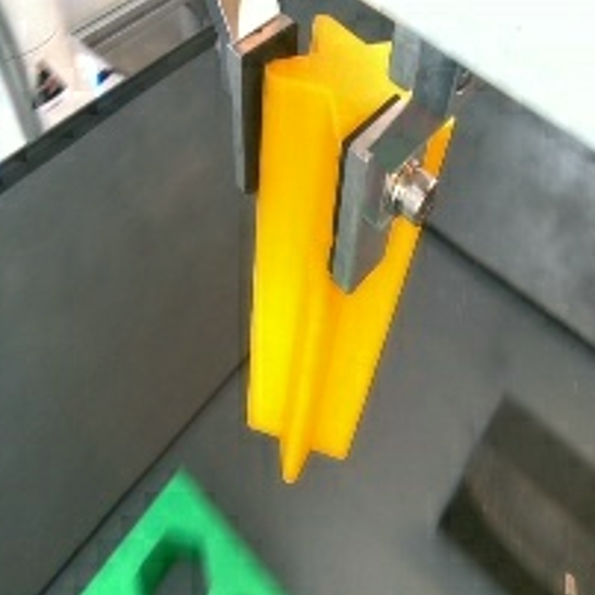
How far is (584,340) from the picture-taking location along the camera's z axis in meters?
0.482

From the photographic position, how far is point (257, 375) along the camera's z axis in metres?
0.196

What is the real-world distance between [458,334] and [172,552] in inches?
12.71

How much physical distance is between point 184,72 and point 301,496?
308 millimetres

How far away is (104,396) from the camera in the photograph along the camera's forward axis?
380mm

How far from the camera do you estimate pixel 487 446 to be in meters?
0.425

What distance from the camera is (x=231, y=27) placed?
124 millimetres

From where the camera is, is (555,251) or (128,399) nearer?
(128,399)

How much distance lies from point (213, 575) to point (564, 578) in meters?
0.277

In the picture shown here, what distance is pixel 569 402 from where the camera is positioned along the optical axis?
45.7 cm

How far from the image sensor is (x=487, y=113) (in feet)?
1.734

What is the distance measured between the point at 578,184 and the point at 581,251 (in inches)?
2.08

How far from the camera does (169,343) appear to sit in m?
0.413

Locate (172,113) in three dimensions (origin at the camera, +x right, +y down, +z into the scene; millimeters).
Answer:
(-114, -126, 416)

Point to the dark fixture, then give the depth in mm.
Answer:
(543, 516), 396 mm

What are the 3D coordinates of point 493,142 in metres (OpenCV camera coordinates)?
(0.218, -0.129, 0.524)

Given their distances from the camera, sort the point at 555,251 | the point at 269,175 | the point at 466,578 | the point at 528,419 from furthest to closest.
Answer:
the point at 555,251
the point at 528,419
the point at 466,578
the point at 269,175
